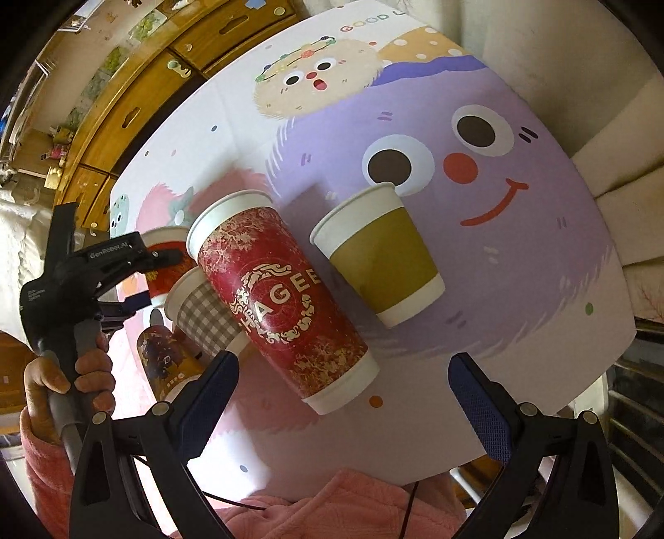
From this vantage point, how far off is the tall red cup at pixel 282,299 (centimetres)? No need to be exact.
16
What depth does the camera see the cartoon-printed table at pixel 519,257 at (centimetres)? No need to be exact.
18
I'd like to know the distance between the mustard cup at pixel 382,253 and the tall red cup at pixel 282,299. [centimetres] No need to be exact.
7
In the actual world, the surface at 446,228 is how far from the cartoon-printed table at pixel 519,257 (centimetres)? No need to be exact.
7
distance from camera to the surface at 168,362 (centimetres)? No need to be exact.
22
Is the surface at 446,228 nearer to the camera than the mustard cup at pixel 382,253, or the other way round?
mustard cup at pixel 382,253
